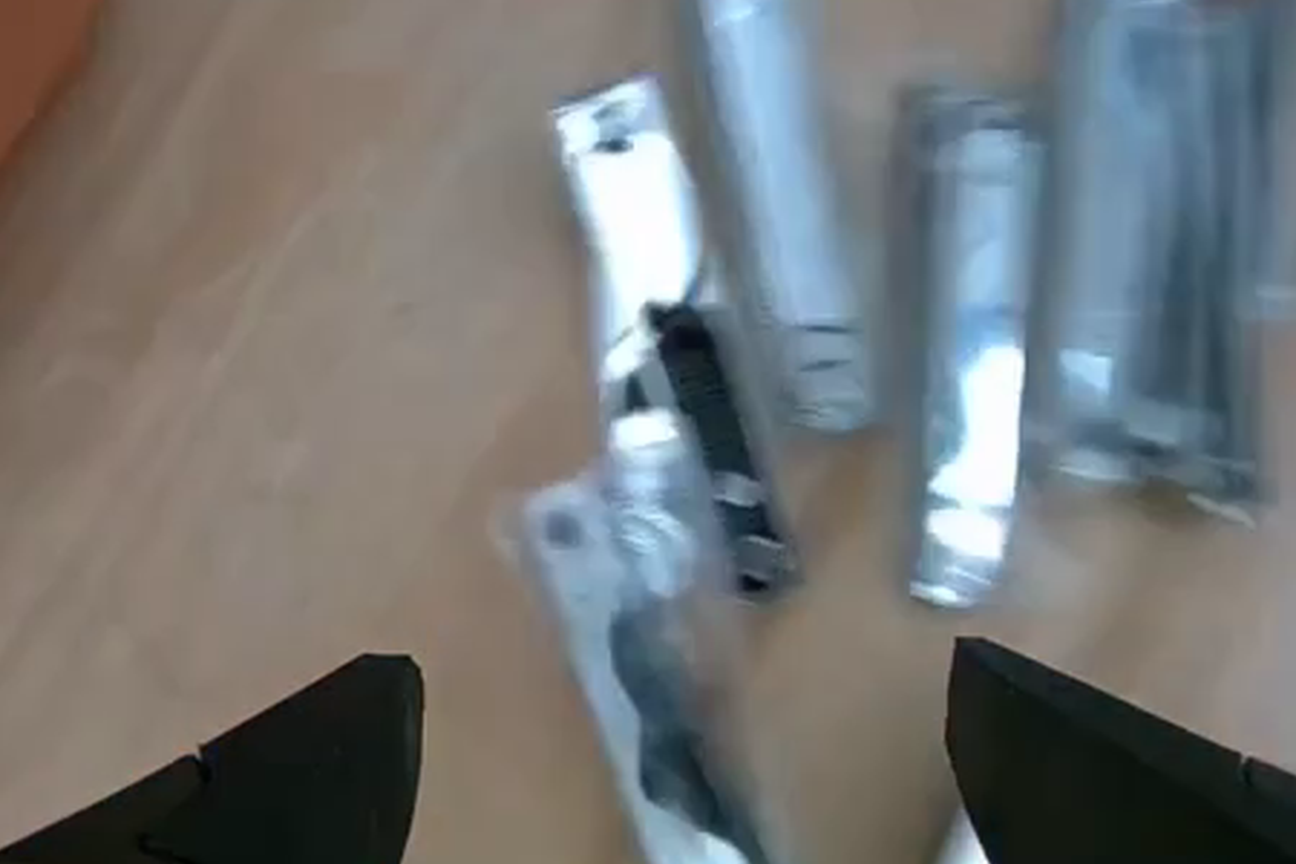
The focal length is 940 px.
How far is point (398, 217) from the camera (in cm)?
15.0
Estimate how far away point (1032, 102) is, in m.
0.156
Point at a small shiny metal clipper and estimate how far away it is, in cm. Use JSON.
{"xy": [675, 349], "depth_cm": 14.7}
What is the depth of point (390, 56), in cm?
15.2
